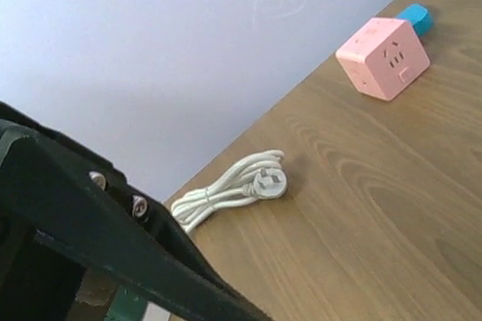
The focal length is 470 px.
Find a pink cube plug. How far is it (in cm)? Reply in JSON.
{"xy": [384, 57], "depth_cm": 46.6}
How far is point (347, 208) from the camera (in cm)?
42.8
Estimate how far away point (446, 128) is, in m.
0.409
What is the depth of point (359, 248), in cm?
38.6
